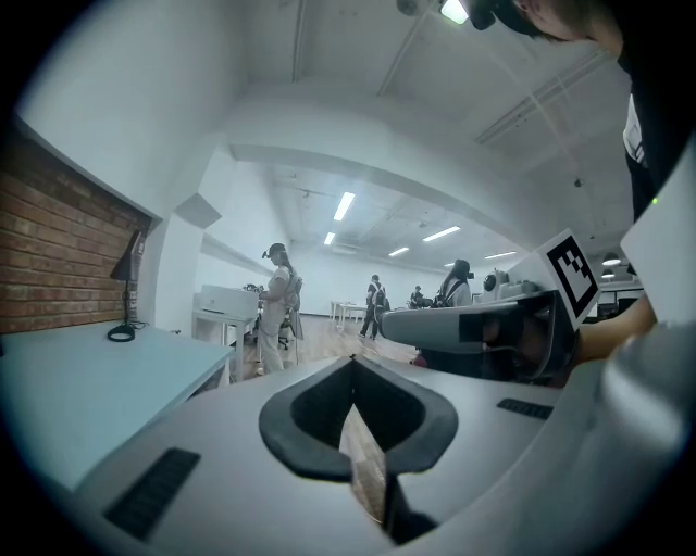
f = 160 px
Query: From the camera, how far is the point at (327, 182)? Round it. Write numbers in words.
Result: two hundred ninety-one centimetres
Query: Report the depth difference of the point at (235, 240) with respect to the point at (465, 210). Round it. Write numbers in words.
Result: twenty-eight centimetres
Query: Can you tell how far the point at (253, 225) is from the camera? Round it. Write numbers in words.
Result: two hundred thirty-nine centimetres
